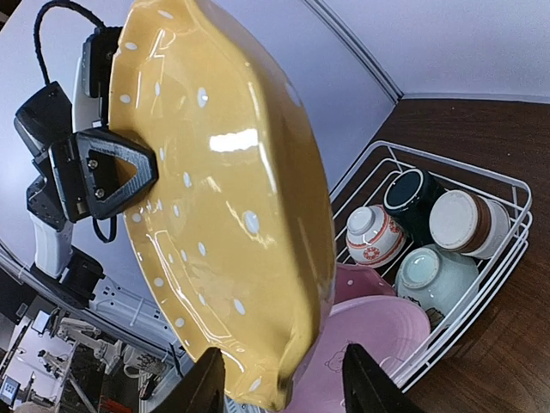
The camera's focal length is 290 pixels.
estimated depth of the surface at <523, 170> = 0.33 m
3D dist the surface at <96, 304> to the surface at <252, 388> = 0.47 m
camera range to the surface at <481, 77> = 0.46 m
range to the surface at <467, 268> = 0.28 m
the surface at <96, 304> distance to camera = 0.43 m
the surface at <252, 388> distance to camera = 0.11 m
